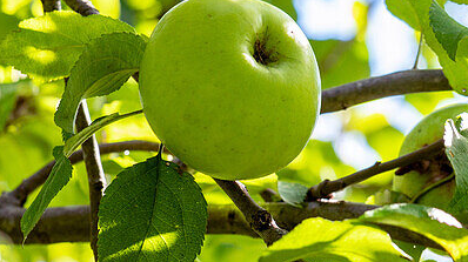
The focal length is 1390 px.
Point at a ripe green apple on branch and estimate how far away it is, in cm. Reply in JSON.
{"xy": [229, 85], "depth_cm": 56.8}
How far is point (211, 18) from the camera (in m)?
0.582
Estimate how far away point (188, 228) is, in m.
0.571
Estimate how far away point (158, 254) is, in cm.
56.1
